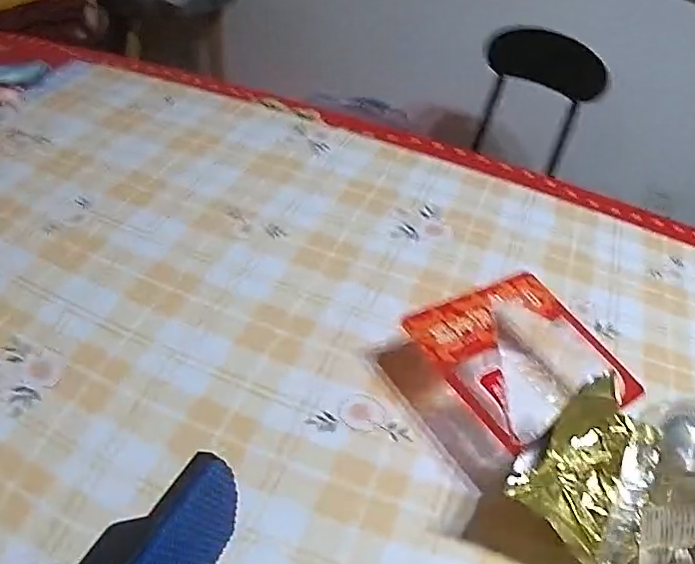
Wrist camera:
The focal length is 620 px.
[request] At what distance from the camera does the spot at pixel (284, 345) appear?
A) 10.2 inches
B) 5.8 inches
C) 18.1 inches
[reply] C
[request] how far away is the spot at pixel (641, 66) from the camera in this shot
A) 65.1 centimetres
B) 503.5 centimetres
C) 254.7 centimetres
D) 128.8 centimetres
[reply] D
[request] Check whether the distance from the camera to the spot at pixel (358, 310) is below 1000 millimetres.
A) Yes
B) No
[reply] A
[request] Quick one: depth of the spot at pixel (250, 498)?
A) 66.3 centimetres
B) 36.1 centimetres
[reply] B
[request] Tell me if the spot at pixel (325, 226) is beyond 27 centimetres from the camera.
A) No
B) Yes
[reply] B
